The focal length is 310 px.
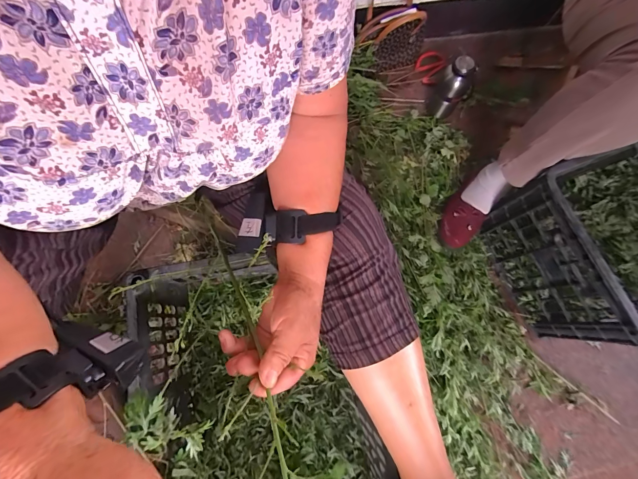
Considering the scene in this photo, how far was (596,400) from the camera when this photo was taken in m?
0.685

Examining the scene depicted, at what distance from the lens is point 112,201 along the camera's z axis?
261 mm

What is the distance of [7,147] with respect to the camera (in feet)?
0.571

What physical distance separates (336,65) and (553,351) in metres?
0.795

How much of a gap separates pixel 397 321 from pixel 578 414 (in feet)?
2.060

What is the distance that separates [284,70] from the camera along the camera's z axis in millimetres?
228

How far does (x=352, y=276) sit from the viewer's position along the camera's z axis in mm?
371

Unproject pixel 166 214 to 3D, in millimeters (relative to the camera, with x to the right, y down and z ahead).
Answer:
(-375, -61, 768)

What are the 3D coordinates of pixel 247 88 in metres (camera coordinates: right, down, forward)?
(-0.051, -0.108, 0.223)

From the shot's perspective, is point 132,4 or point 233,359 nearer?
point 132,4

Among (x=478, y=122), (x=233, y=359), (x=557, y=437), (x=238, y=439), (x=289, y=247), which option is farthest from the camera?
(x=478, y=122)

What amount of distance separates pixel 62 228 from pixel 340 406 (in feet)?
1.800

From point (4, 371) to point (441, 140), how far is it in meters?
0.908

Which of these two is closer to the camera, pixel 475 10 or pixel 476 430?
pixel 476 430

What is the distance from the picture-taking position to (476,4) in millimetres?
947

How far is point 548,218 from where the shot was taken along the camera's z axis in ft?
1.892

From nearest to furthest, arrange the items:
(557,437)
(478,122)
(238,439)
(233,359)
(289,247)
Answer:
(233,359), (289,247), (238,439), (557,437), (478,122)

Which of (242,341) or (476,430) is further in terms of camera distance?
(476,430)

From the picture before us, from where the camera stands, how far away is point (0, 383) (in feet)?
0.642

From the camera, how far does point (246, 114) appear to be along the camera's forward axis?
0.238 metres

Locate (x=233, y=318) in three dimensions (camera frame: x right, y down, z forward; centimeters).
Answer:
(-16.4, 15.2, 60.1)

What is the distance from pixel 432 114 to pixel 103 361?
910 millimetres

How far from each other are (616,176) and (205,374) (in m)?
1.011
